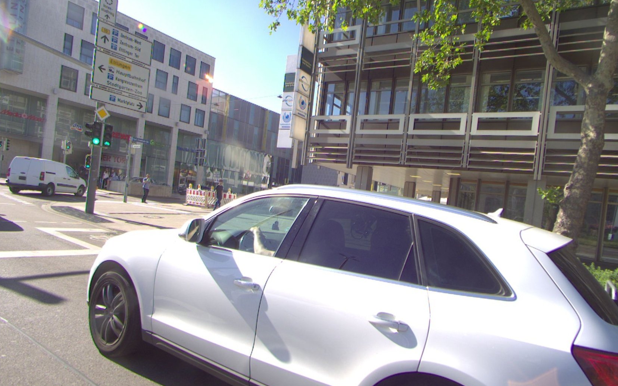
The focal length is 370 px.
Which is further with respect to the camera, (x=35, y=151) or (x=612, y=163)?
(x=35, y=151)

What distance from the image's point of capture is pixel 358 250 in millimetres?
2472

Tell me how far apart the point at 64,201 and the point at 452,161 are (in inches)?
717

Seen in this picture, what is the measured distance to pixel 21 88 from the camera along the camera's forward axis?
133 feet

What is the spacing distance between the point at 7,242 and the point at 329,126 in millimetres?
13909

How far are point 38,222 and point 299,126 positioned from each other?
10.5 m

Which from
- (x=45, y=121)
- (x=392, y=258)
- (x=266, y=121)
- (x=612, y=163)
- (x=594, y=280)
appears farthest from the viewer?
(x=266, y=121)

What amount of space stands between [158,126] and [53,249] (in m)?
52.3

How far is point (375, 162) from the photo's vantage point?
15964 millimetres

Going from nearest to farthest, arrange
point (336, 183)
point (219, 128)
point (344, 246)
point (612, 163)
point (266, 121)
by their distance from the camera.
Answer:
point (344, 246) < point (612, 163) < point (219, 128) < point (266, 121) < point (336, 183)

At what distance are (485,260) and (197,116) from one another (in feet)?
196

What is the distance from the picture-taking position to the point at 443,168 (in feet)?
50.7

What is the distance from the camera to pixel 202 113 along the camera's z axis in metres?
58.4

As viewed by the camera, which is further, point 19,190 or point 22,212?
point 19,190

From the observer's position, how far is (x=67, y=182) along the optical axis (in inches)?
810

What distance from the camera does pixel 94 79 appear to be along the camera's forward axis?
13.6m

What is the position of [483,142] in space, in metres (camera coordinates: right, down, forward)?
(6.61, -1.85, 13.73)

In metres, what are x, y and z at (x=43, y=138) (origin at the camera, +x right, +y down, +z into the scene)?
(-31.32, -6.10, 45.02)

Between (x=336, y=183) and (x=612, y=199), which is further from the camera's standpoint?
(x=336, y=183)

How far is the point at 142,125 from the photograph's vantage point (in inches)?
2004

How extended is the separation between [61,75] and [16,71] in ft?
16.4

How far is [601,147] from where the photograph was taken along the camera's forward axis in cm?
855

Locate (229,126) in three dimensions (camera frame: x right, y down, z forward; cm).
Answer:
(-1419, -1140, 6695)
